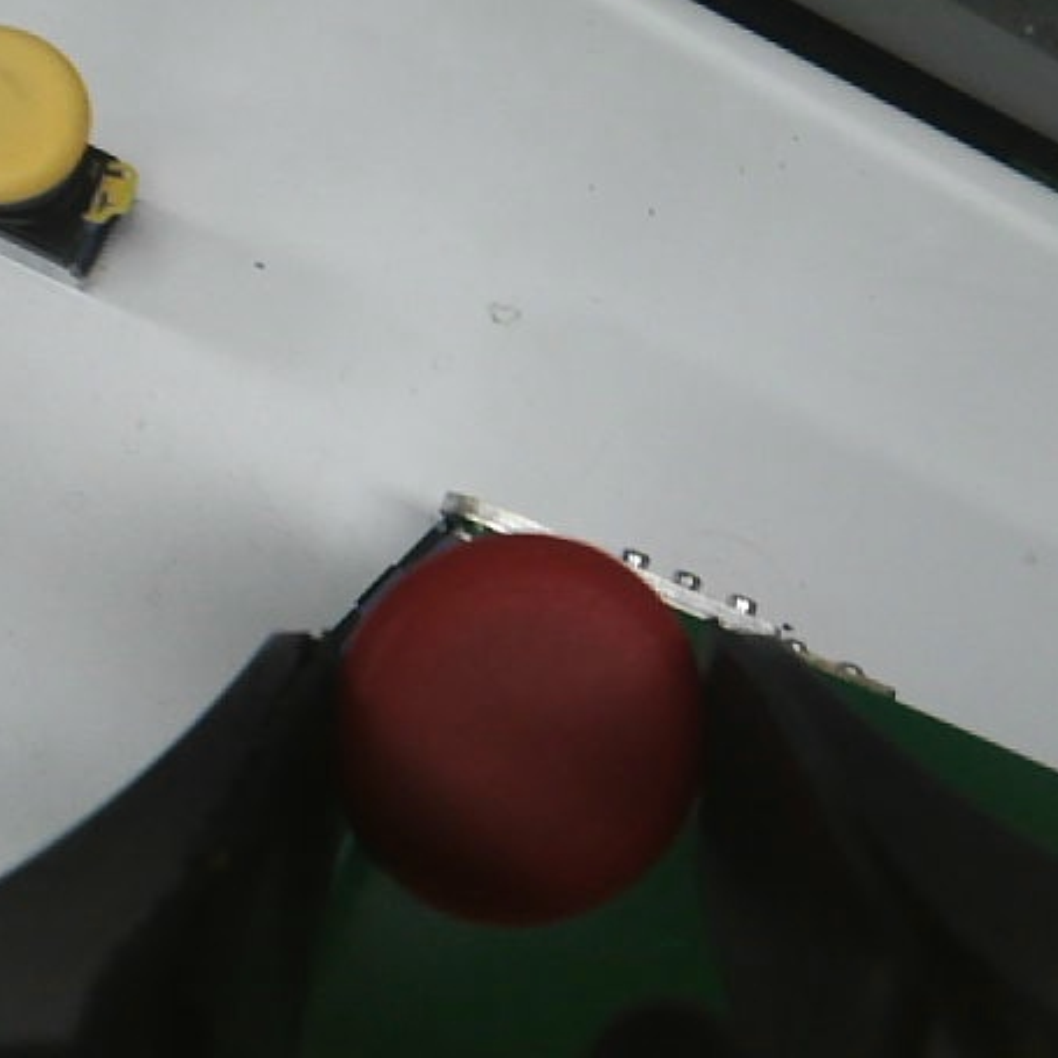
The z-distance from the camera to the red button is 4 inches.
